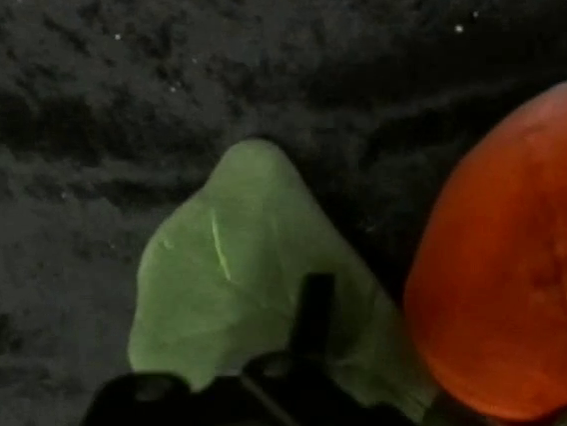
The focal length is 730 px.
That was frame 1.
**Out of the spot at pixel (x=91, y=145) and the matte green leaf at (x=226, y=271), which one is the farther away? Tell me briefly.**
The spot at pixel (x=91, y=145) is further.

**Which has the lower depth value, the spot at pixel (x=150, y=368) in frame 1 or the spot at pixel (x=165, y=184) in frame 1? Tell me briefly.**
That's the spot at pixel (x=150, y=368) in frame 1.

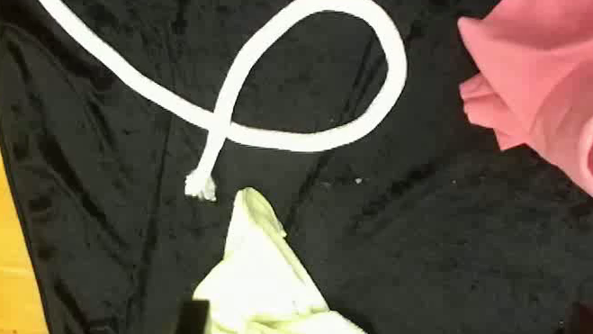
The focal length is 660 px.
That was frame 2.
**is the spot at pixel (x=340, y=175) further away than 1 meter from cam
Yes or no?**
No

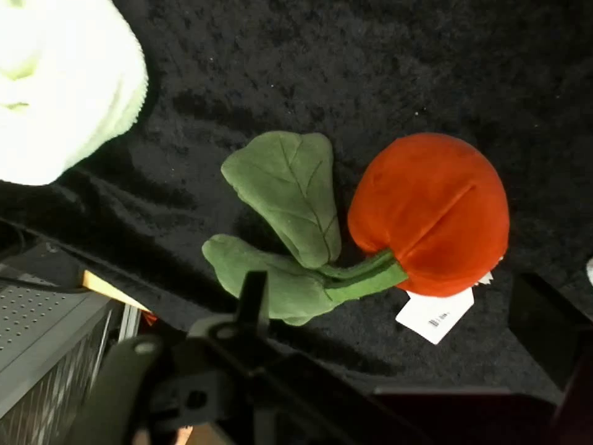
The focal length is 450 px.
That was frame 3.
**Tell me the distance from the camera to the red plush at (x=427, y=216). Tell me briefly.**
Looks like 0.203 meters.

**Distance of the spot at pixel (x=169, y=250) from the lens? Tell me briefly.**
The spot at pixel (x=169, y=250) sits about 0.312 meters away.

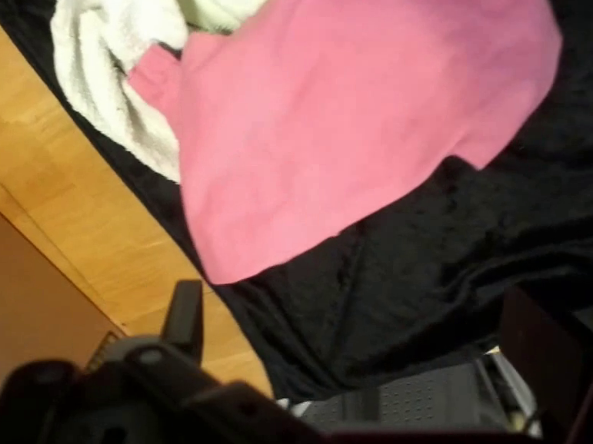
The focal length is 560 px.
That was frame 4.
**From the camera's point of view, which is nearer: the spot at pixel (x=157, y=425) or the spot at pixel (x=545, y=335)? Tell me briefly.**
The spot at pixel (x=157, y=425), I think.

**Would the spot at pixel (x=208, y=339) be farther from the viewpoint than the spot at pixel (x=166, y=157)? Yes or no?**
Yes

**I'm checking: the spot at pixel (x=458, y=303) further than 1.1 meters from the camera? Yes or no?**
No

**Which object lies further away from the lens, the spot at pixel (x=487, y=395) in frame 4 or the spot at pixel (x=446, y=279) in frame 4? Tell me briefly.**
the spot at pixel (x=487, y=395) in frame 4

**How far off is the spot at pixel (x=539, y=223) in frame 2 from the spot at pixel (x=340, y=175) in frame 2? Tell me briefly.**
Estimated: 0.159 meters.

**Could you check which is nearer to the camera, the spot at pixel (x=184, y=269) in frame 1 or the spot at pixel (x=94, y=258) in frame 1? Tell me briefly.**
Pretty sure it's the spot at pixel (x=184, y=269) in frame 1.

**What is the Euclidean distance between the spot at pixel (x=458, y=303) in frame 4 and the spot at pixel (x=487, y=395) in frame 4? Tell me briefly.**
1.075 meters or so.

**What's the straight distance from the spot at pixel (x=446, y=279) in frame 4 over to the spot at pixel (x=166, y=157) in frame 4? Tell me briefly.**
Roughly 0.247 meters in a straight line.

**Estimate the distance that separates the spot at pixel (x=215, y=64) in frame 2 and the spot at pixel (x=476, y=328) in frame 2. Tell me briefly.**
About 0.308 meters.

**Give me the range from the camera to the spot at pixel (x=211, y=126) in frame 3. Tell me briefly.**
About 0.275 meters from the camera.

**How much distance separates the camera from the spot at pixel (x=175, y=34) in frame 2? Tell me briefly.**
It's 0.518 meters away.

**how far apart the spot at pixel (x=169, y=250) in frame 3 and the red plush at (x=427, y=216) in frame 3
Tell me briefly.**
roughly 0.183 meters

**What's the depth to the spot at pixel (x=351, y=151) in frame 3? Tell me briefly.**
The depth is 0.265 meters.

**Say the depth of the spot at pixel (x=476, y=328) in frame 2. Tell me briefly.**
Roughly 0.559 meters.

